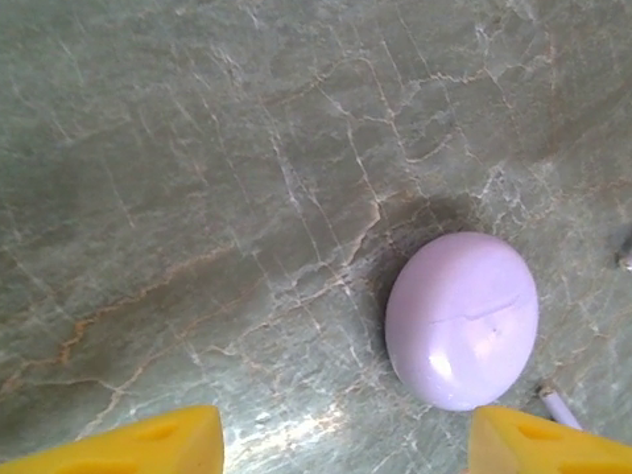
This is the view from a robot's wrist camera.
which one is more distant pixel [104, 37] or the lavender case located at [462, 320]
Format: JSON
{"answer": "lavender case located at [462, 320]"}
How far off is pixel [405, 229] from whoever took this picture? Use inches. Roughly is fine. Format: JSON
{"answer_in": 6}
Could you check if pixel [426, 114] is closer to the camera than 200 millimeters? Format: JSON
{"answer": true}
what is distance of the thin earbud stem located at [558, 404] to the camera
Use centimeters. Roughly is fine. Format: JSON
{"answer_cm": 18}
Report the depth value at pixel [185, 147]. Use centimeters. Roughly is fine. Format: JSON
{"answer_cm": 11}
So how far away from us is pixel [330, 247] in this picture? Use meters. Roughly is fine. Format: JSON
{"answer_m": 0.13}
